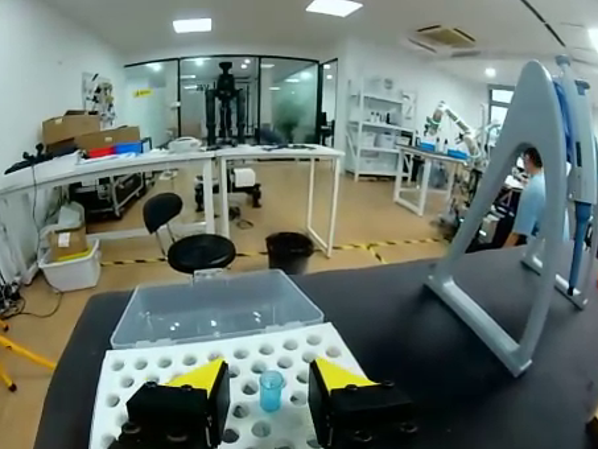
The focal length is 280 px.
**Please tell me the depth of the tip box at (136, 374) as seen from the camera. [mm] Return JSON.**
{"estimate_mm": 101}

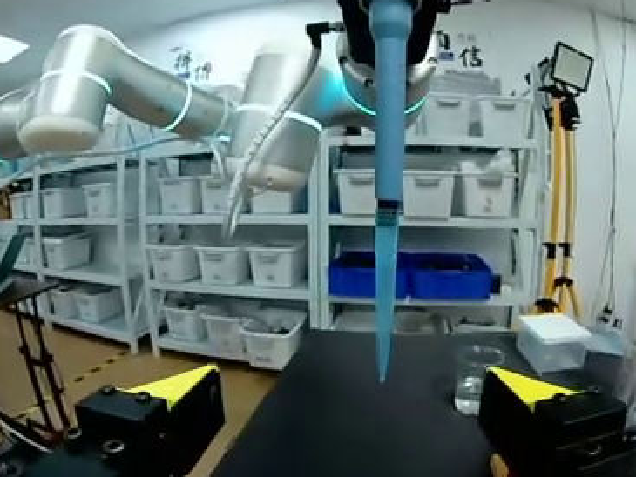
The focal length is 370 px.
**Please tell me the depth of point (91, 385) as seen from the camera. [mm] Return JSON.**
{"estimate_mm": 1783}

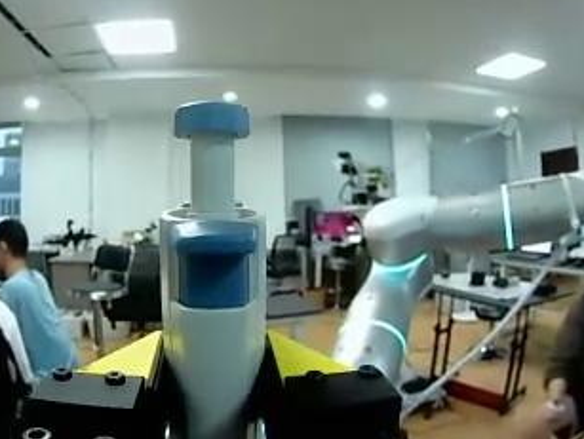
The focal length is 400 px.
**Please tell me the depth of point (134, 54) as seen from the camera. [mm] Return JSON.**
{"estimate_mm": 3196}

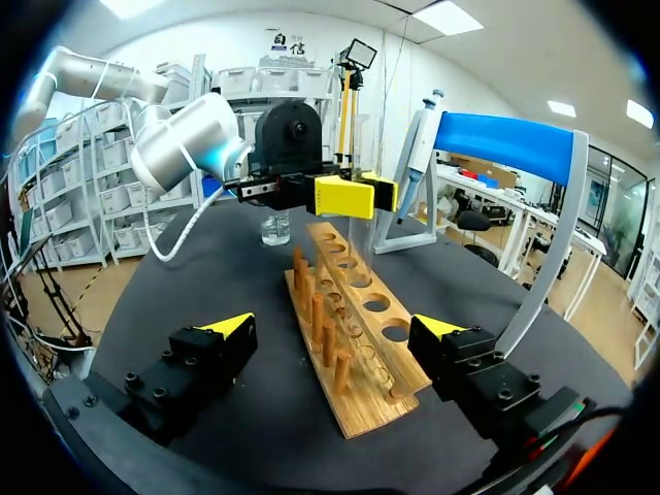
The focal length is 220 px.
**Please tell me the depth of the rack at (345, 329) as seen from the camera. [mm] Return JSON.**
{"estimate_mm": 221}

